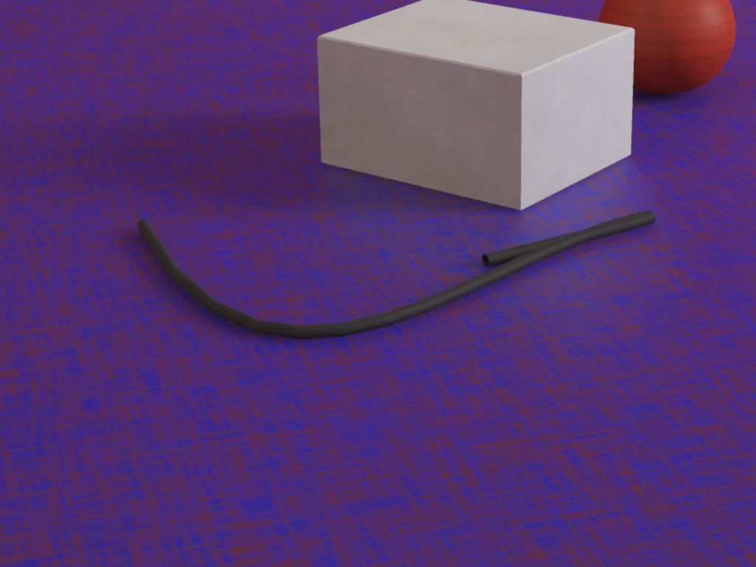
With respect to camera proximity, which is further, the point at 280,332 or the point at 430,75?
the point at 430,75

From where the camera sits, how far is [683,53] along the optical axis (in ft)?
2.751

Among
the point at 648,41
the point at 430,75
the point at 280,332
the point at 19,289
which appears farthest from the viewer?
the point at 648,41

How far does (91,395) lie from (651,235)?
22.8 cm

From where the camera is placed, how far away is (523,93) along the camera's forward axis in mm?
716

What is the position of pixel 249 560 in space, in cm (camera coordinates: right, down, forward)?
(-3.4, 7.2, 49.8)

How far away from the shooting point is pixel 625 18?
84.4 centimetres

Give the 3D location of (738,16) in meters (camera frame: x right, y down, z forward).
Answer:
(0.187, -0.139, 0.994)

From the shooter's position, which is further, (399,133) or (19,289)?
(399,133)

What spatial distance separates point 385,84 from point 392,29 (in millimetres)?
32

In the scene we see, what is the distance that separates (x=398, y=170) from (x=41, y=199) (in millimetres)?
142

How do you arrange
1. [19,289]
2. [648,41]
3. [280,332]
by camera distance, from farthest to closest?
[648,41]
[19,289]
[280,332]

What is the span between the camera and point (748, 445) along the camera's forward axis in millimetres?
552

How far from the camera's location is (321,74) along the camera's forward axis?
0.774m

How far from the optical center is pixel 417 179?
29.93 inches

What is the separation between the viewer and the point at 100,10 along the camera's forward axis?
1.034 m

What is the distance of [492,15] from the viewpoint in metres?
0.793

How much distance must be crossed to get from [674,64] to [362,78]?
159 millimetres

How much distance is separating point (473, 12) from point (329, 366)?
243mm

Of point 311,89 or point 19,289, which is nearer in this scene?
point 19,289

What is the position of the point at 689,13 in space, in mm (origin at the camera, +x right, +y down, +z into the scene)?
(136, -118, 836)

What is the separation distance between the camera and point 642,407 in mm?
575

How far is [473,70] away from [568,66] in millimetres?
39
